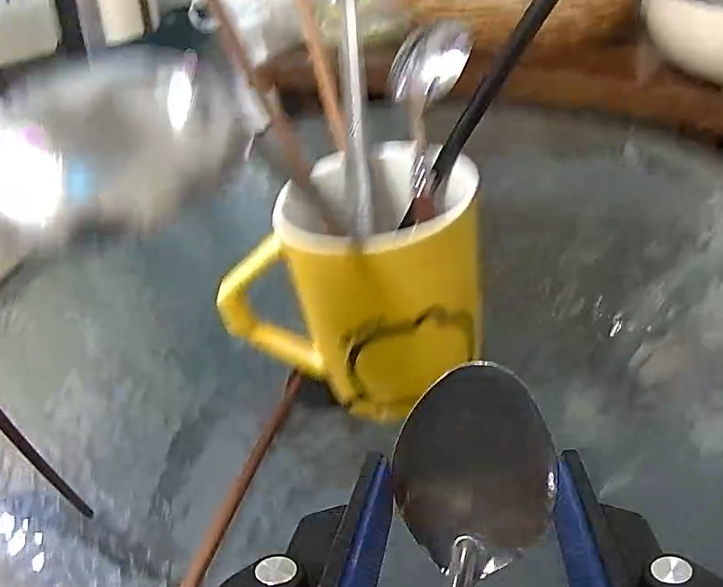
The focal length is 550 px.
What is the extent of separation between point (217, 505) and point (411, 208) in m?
0.168

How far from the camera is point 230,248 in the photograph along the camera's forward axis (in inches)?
16.68

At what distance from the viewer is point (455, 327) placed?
0.232 m

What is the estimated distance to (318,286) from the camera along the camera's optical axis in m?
0.223

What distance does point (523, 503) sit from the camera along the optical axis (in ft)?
0.350

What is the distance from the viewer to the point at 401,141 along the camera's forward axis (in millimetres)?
516

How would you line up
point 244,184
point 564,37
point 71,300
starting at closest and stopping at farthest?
point 71,300
point 244,184
point 564,37

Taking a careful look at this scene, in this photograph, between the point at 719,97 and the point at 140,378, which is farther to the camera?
the point at 719,97

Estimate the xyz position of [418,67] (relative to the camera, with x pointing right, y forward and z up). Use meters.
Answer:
(0.023, 0.245, 0.107)

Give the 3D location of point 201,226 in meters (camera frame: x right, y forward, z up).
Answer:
(-0.139, 0.460, 0.057)

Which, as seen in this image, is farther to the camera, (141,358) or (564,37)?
(564,37)

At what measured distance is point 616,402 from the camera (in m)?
0.250

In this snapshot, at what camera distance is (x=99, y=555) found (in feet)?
0.774

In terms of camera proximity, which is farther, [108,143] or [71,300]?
[71,300]

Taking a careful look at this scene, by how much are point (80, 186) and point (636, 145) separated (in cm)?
48.6

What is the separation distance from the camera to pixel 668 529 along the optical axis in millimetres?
192

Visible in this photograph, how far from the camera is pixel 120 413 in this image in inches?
12.19

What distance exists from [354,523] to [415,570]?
0.139 meters

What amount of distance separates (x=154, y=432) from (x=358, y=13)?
0.245 meters

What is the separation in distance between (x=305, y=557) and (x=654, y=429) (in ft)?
0.694

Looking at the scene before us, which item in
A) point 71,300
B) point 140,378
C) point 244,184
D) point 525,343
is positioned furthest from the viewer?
point 244,184

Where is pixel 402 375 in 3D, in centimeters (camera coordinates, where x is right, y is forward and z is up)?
(1.8, 24.3, -3.6)

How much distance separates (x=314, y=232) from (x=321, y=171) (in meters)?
0.031
